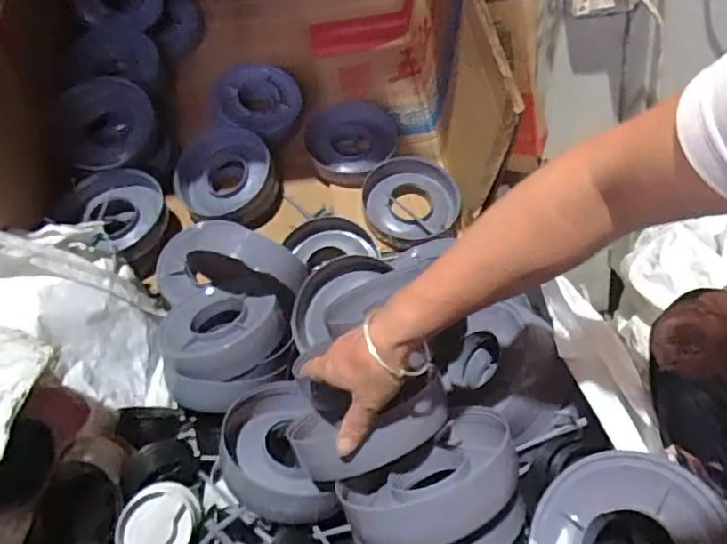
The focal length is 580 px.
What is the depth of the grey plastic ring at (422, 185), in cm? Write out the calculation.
Opposite edges: (362, 203), (461, 203)
Actual size ~ 16.4 cm
Size in the image = 461 - 362 = 99 px
Depth = focal length * actual size / size in the image = 580 * 16.4 / 99 = 96.1 cm
